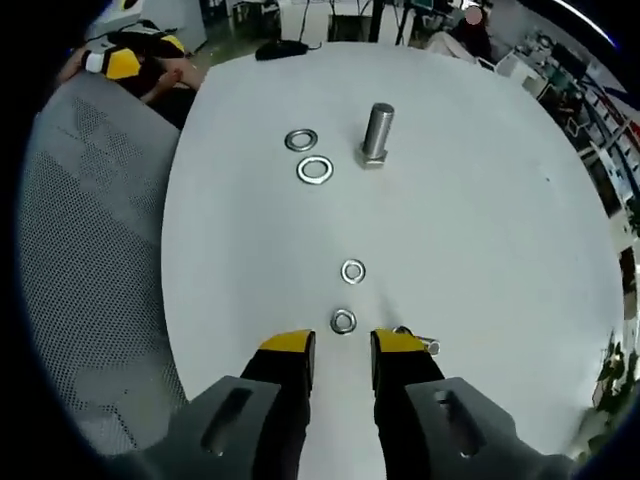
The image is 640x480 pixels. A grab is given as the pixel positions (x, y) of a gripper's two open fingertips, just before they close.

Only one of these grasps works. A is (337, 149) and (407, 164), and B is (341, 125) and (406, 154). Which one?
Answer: B

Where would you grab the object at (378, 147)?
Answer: [[346, 125], [408, 140]]

